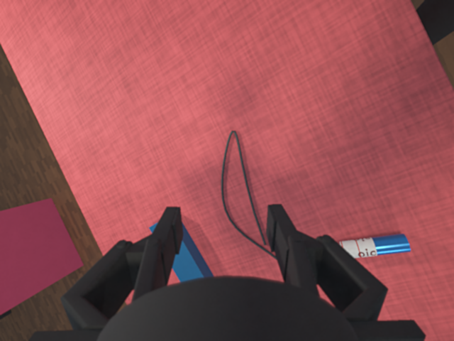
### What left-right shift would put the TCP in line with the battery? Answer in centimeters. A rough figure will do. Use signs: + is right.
+18

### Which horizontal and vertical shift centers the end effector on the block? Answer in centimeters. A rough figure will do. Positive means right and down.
[-5, +17]

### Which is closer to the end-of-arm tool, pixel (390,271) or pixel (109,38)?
pixel (390,271)

